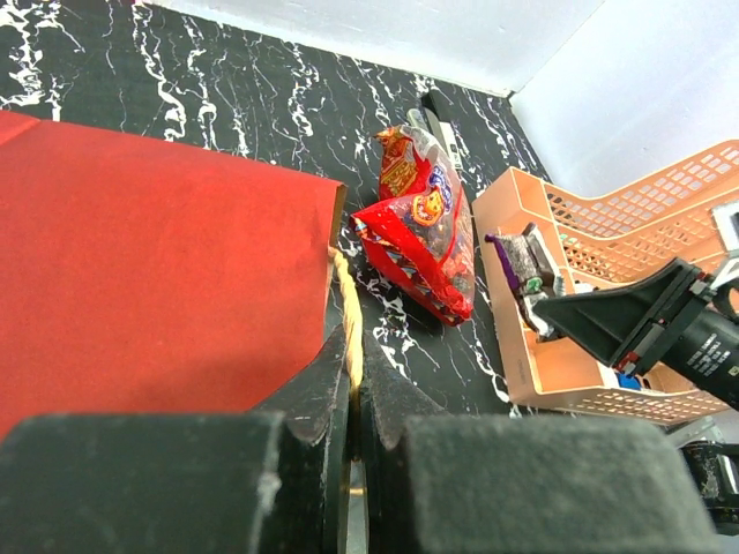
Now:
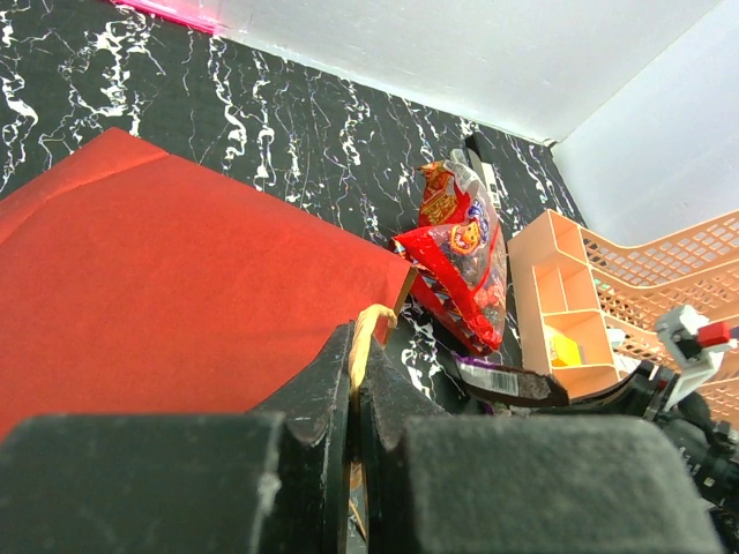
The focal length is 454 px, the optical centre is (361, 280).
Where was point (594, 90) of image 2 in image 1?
[549, 35]
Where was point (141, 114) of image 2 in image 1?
[61, 100]
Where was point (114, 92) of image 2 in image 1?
[27, 77]
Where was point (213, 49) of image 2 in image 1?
[137, 17]
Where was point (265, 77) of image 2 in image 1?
[199, 46]
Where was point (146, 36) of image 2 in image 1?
[56, 7]
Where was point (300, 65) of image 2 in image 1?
[238, 29]
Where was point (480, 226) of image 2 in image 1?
[443, 194]
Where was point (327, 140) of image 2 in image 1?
[275, 111]
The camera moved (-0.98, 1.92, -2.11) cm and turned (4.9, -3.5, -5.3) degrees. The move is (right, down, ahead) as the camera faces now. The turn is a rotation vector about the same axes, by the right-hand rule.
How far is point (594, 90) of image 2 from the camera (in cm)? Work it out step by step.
Match in image 1: (549, 35)
Lens distortion: small
Without the rotation = (549, 35) rotated by (-4.9, 3.5, 5.3) degrees = (594, 96)
Disparity in y = 96 - 90 = 6 px, too small to triangulate
Depth: about 92.7 cm
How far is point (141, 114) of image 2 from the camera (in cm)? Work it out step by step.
Match in image 1: (61, 100)
Lens distortion: small
Without the rotation = (61, 100) rotated by (-4.9, 3.5, 5.3) degrees = (122, 125)
Disparity in x = 122 - 141 = -19 px
Pixels from centre = 122 - 361 = -239 px
Depth = (focal length * move right - pixels from centre * move ahead) / disparity = (454 * (-0.98) - (-239) * (-2.11)) / (-19) = (-444.92 - 504.29) / (-19) = -949.21 / (-19) = 50.0 cm
